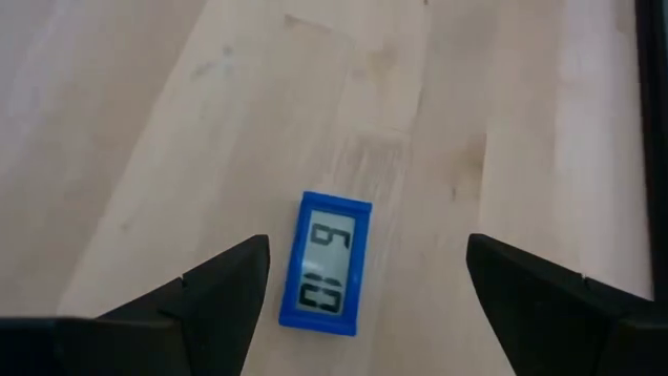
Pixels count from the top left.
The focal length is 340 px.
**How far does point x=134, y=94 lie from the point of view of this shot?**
0.184 m.

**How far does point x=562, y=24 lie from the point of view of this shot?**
0.257 m.

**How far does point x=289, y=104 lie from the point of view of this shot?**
0.198 m.

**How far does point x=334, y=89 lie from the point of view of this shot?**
0.206 m.

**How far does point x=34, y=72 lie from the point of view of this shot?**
0.178 m.

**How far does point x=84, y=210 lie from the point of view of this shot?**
0.162 m.

